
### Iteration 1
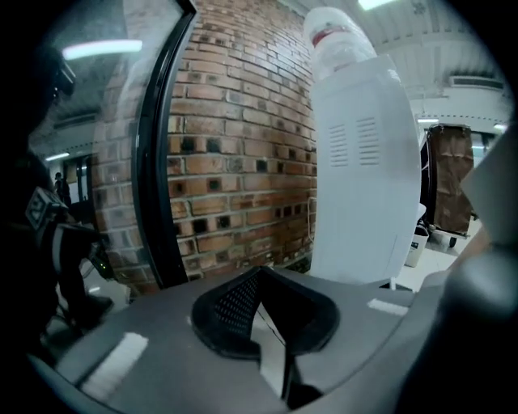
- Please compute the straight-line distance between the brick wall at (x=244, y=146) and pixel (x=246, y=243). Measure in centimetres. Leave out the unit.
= 33.3
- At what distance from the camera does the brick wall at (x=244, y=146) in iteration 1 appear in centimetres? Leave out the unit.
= 37.7

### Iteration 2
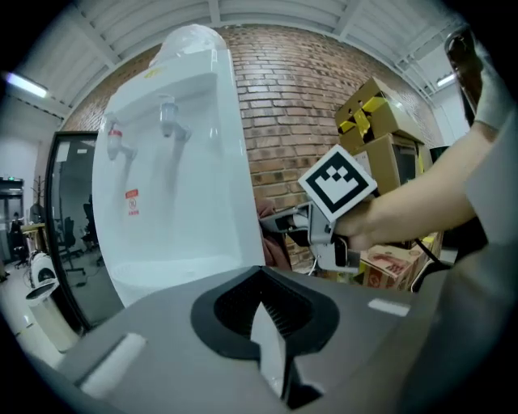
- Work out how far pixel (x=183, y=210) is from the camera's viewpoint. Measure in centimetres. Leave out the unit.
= 15.7
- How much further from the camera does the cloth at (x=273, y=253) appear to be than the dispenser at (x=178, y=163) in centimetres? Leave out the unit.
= 4.5
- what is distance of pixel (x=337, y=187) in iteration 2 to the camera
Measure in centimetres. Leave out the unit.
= 11.7
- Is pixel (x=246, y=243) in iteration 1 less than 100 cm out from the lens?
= Yes.

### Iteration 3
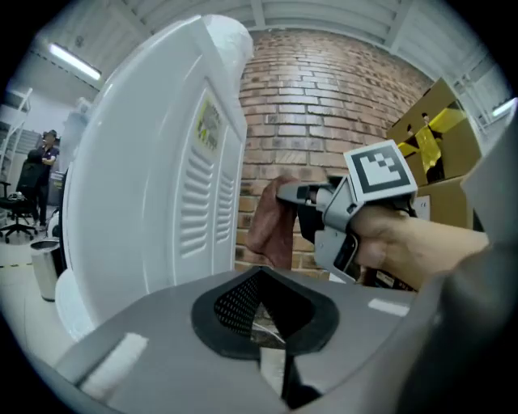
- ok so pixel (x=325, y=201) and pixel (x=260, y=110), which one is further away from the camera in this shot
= pixel (x=260, y=110)

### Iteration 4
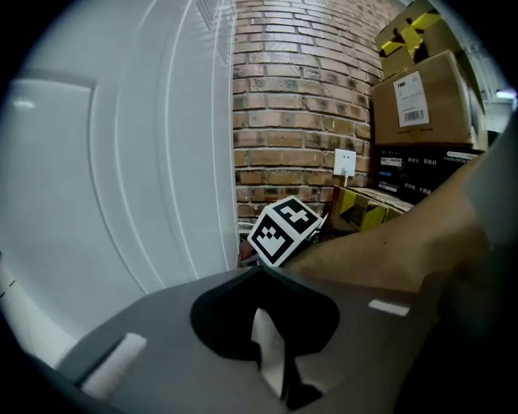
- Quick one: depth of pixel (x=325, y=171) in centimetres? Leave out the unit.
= 37.3
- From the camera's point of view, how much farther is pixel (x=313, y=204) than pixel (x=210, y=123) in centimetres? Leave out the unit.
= 28.9
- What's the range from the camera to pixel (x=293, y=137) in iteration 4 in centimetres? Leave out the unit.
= 34.5
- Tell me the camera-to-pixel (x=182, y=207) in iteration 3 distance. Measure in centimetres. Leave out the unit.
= 11.4
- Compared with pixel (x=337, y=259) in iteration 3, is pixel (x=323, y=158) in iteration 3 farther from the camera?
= Yes.
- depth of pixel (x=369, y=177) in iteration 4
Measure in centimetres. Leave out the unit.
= 36.0
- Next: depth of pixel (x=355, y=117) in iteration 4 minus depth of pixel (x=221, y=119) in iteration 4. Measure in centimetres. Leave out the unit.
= 14.5
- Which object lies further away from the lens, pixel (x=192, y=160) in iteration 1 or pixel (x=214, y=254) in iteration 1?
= pixel (x=214, y=254) in iteration 1
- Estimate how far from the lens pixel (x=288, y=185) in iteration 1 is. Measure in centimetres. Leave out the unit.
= 49.3
